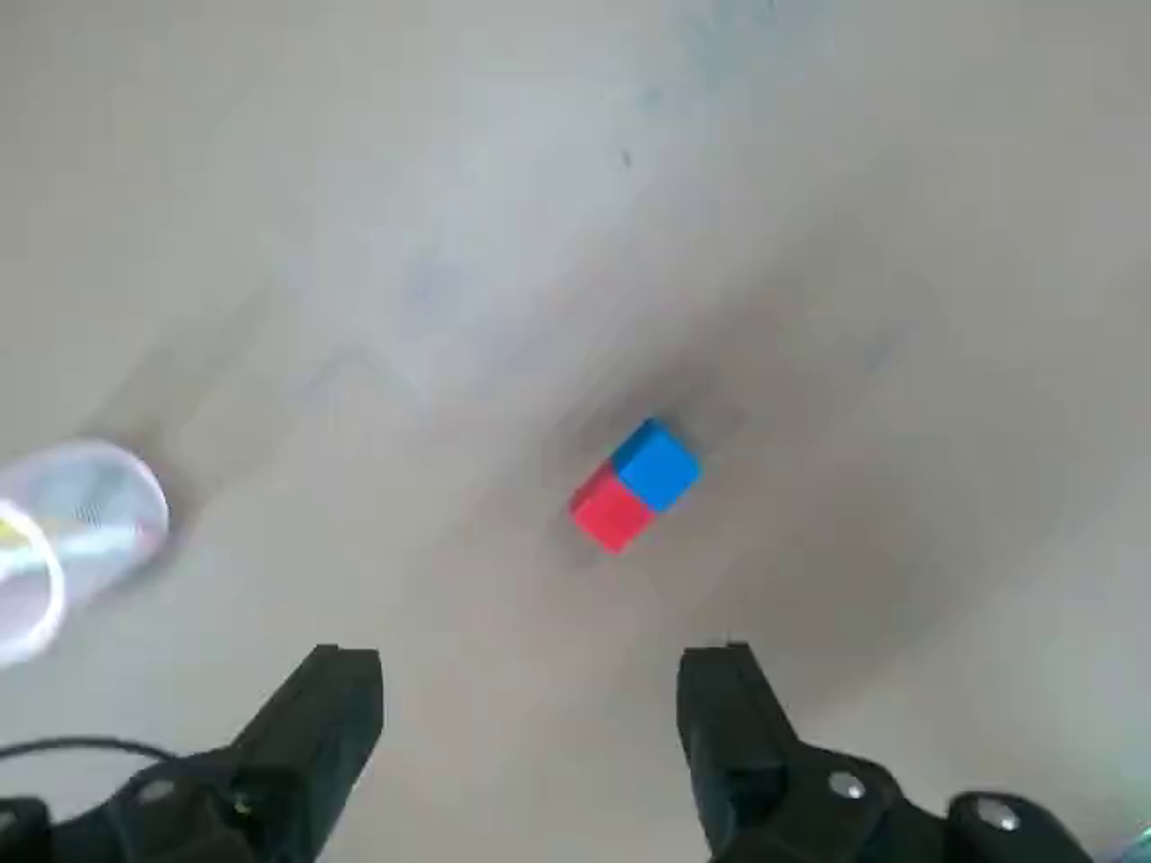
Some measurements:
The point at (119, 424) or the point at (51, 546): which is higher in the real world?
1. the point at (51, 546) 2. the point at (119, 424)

1

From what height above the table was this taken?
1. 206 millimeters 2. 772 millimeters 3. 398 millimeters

3

